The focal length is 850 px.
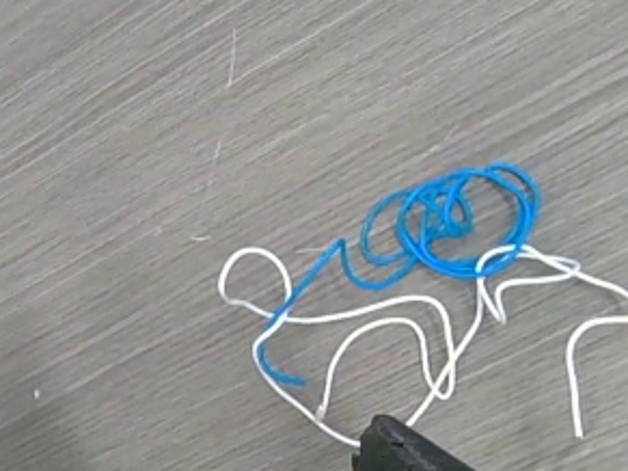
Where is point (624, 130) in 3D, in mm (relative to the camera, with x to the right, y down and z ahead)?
(108, -36, 325)

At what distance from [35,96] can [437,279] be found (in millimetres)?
203

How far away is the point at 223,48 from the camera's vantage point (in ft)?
1.22

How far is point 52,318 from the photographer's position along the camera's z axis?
1.149ft

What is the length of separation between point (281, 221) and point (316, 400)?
2.87 inches

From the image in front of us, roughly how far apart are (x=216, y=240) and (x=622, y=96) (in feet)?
0.52

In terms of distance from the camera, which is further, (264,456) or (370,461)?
(264,456)

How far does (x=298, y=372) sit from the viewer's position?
321 mm

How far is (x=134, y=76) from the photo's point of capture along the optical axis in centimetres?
37.8

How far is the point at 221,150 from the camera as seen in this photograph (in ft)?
1.17

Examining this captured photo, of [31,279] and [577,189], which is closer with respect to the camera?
[577,189]

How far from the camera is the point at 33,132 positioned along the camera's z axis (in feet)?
1.25

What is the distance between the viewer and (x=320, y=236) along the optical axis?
336 millimetres

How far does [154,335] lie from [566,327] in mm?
154

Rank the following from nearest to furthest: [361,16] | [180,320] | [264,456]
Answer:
[264,456] → [180,320] → [361,16]

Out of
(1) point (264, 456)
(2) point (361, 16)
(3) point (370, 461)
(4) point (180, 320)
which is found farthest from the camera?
(2) point (361, 16)

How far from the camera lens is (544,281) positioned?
31.4cm

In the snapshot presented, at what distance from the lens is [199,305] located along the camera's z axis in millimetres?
338

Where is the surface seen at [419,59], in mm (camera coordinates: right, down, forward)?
(40, -68, 351)

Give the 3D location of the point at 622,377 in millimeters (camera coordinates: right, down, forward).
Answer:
(102, 48, 299)

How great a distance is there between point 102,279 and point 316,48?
130 mm

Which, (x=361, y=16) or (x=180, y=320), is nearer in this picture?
(x=180, y=320)

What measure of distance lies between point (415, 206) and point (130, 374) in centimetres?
13.0
